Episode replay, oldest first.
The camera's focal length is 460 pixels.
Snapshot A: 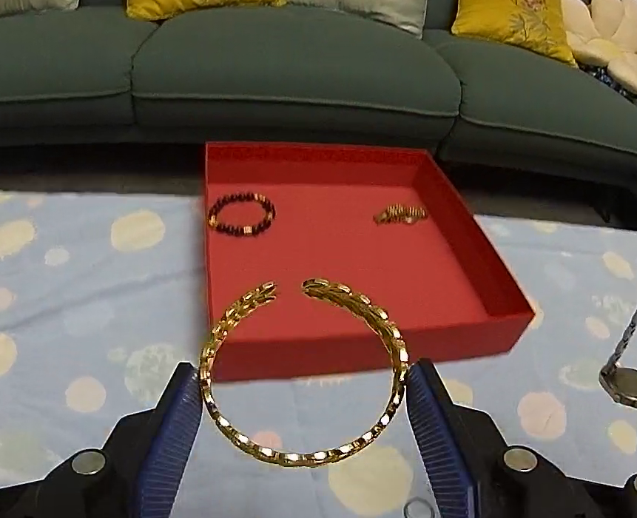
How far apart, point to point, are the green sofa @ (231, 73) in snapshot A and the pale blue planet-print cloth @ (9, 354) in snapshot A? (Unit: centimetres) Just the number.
71.2
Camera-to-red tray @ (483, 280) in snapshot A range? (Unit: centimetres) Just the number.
38.9
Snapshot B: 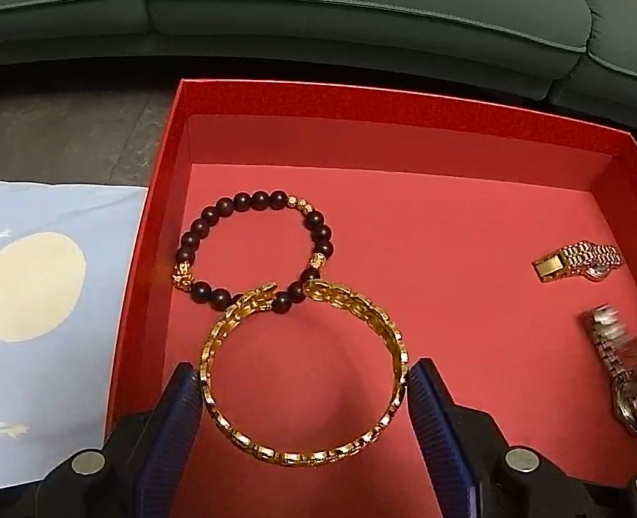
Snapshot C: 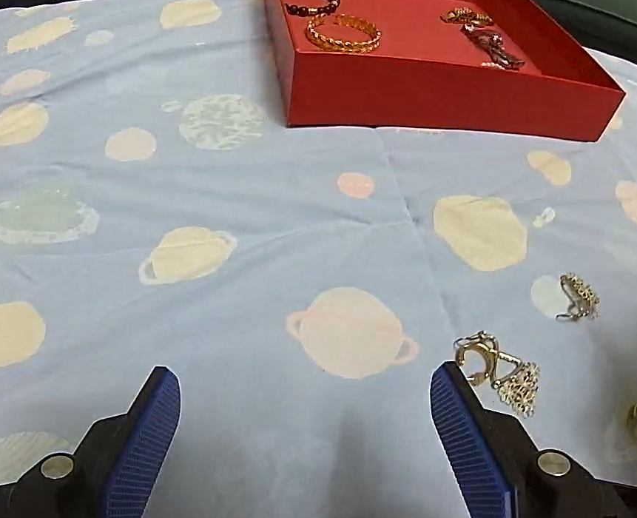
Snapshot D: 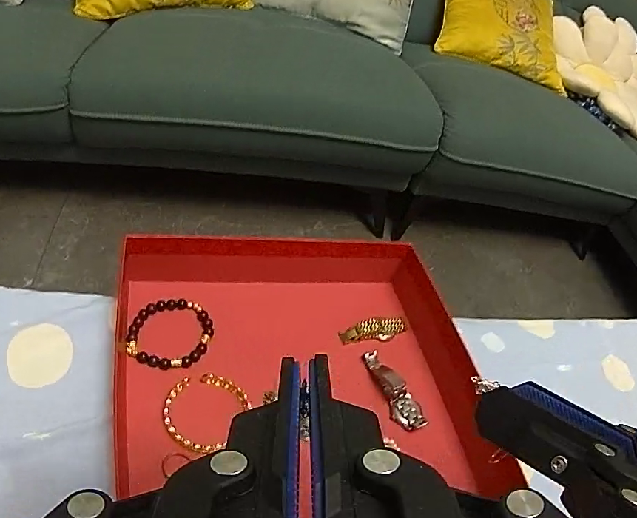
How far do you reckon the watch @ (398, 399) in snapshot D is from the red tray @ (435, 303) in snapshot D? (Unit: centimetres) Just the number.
8.3
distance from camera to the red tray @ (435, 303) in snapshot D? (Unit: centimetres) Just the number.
35.4
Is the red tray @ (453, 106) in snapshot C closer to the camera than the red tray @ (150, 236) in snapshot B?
Nope
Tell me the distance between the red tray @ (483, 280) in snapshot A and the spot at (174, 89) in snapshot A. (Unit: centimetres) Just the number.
70.8
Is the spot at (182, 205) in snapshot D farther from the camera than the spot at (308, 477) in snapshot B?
Yep
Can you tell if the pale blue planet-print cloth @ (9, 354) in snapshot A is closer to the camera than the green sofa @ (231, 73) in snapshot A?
Yep
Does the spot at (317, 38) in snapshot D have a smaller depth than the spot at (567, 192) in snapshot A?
Yep
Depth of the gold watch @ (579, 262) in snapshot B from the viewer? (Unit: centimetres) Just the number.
19.6
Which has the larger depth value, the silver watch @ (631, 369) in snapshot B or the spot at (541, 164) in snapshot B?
spot at (541, 164) in snapshot B
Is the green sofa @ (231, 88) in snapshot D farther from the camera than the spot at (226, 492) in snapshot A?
Yep
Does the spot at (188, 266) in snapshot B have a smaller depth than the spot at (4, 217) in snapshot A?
Yep
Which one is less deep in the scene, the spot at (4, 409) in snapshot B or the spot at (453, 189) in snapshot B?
spot at (4, 409) in snapshot B
